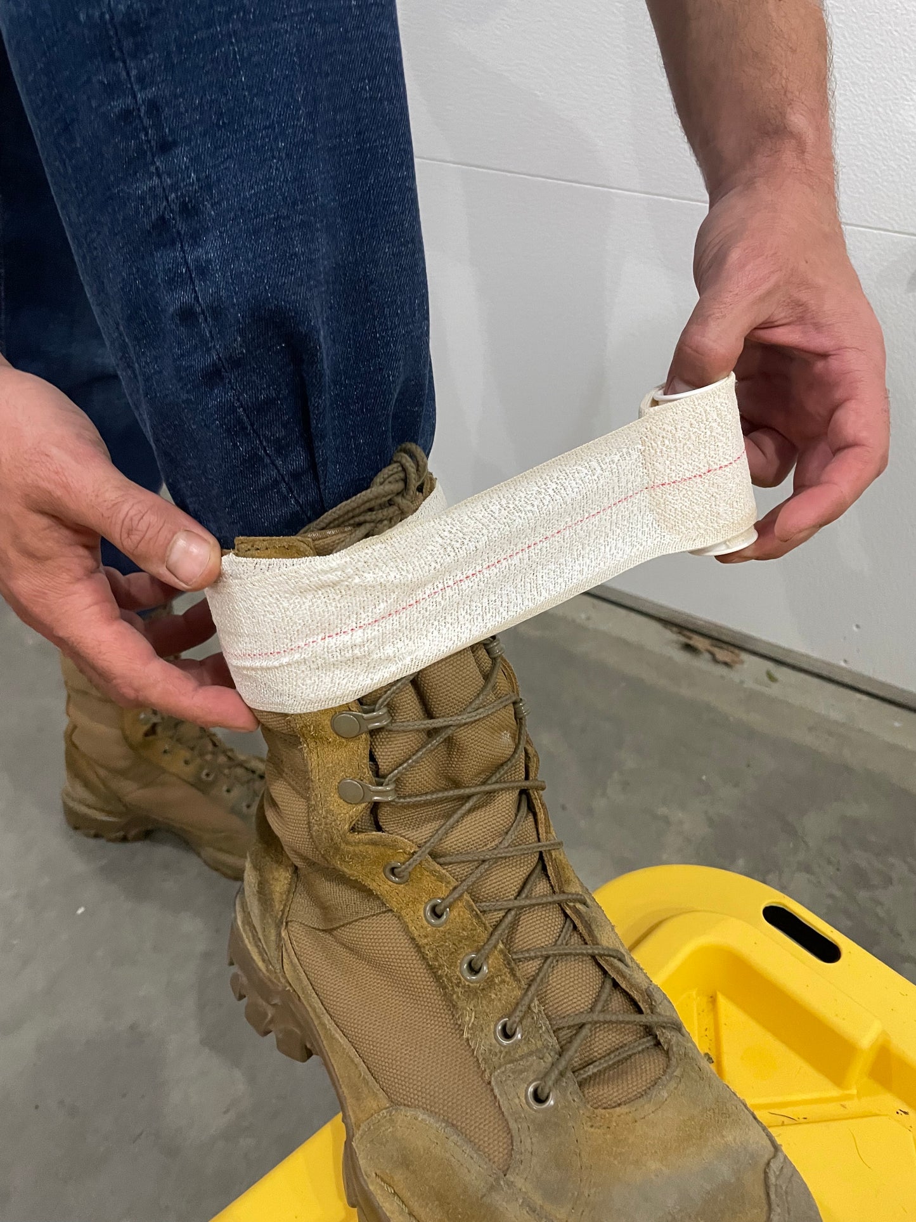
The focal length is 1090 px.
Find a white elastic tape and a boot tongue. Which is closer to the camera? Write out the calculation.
White elastic tape: at (482, 556), depth ≈ 48.0 cm
Boot tongue: at (490, 812), depth ≈ 56.2 cm
Compare the depths: 48.0 < 56.2
Closer: white elastic tape
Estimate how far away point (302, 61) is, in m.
0.425
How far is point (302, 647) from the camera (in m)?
0.479
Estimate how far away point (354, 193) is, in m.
0.459
